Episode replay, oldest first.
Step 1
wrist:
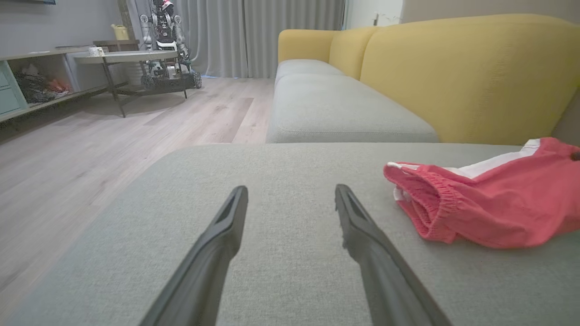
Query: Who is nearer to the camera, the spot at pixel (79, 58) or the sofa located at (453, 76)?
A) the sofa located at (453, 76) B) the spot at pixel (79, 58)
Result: A
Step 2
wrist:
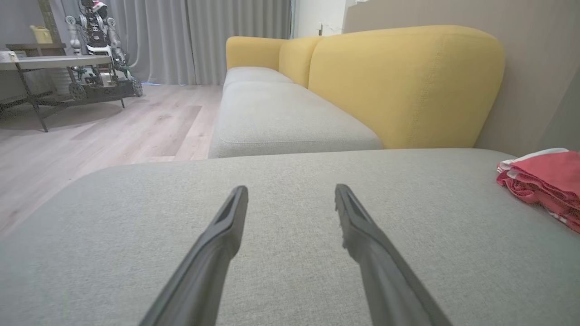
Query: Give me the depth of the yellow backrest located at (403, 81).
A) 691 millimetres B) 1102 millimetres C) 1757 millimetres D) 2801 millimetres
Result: A
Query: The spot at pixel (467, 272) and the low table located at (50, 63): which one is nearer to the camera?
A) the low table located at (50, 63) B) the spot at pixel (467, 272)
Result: B
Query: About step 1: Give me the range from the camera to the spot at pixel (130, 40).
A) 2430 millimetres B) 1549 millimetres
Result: A
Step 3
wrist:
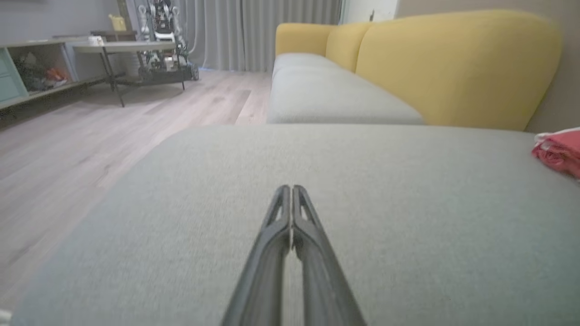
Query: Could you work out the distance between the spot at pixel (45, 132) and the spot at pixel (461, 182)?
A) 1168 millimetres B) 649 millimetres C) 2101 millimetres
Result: C
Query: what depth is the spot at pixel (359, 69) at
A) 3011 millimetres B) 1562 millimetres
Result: B
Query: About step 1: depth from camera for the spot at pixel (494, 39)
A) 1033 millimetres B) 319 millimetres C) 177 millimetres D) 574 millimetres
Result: D
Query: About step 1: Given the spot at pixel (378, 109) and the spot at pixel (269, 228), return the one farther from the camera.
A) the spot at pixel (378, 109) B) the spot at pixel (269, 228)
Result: A
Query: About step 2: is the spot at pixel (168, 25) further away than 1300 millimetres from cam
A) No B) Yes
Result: B
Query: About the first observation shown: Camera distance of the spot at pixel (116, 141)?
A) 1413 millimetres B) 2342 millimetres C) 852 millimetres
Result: A
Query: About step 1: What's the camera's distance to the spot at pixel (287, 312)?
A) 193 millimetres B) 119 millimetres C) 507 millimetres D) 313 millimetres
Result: A
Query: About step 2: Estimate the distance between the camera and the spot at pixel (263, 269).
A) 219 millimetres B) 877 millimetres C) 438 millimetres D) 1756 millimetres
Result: A
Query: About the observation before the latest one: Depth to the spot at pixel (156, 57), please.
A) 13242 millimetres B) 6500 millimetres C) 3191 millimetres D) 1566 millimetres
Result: C
